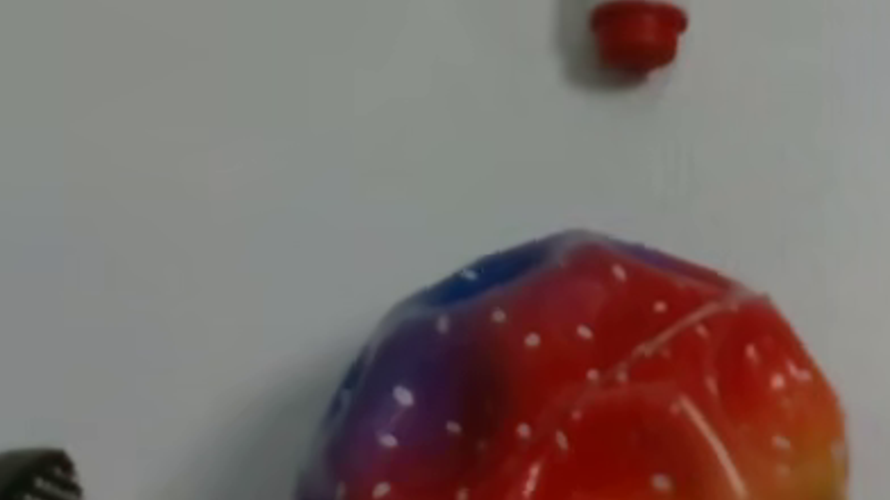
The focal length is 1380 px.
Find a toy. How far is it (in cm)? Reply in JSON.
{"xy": [582, 442], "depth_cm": 13.9}
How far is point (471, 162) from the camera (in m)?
0.206
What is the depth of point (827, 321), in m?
0.208
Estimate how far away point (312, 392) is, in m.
0.191
